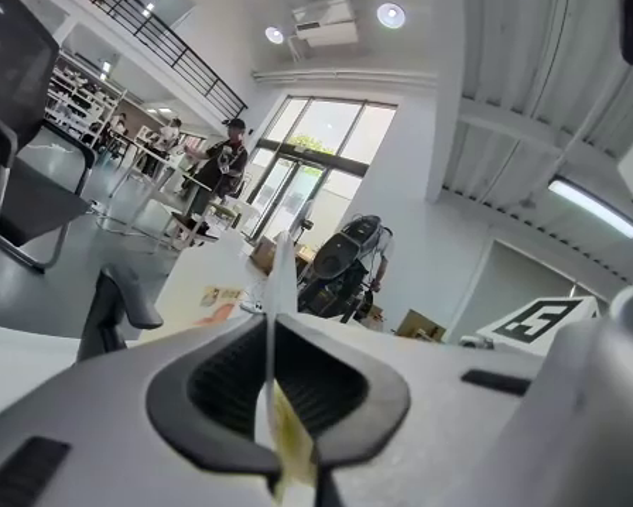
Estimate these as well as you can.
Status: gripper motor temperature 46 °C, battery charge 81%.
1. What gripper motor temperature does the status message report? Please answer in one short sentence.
The reported gripper motor temperature is 46 °C.
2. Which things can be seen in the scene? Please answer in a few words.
Gripper, chair, people, tall window, cardboard boxes, railing, ceiling lights
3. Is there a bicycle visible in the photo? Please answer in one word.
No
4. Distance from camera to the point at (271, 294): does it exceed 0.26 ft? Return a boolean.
True
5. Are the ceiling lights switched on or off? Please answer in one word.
On
